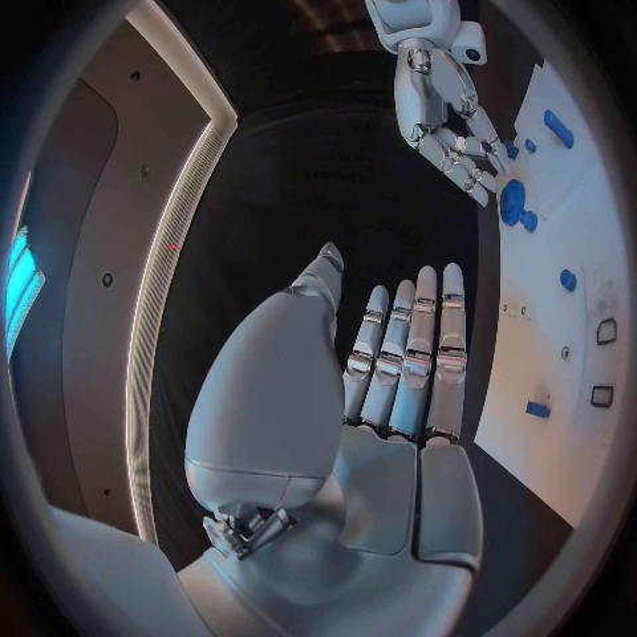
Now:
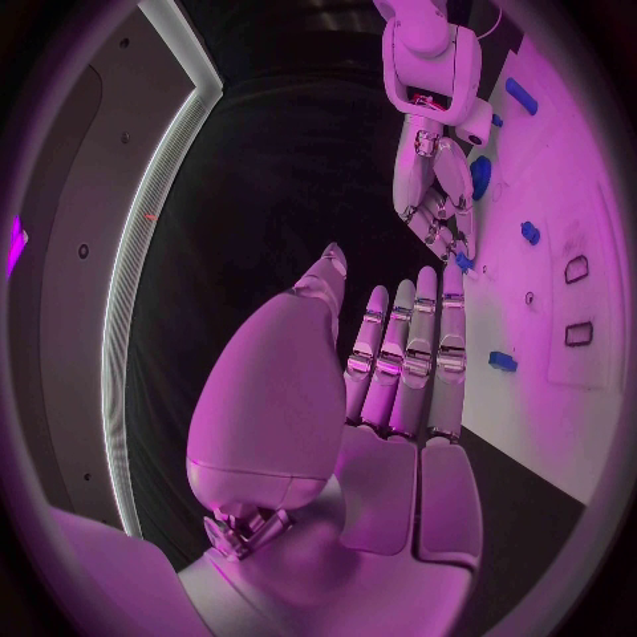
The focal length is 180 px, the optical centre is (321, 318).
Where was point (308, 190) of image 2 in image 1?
[329, 217]
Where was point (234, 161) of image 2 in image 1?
[252, 190]
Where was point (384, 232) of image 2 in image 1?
[409, 256]
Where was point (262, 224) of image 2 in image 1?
[284, 254]
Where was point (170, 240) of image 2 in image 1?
[193, 270]
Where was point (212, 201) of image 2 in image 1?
[233, 230]
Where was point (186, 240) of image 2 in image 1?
[208, 270]
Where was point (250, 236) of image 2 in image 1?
[273, 267]
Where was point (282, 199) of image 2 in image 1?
[303, 228]
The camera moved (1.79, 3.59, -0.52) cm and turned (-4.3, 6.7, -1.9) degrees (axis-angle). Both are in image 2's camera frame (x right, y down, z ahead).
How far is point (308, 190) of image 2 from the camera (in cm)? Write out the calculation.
Match in image 1: (329, 217)
Lens distortion: too large to triangulate
Depth by eye ~ 60.8 cm
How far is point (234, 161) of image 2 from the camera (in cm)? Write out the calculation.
Match in image 1: (252, 190)
Lens distortion: too large to triangulate
Depth by eye ~ 68.4 cm
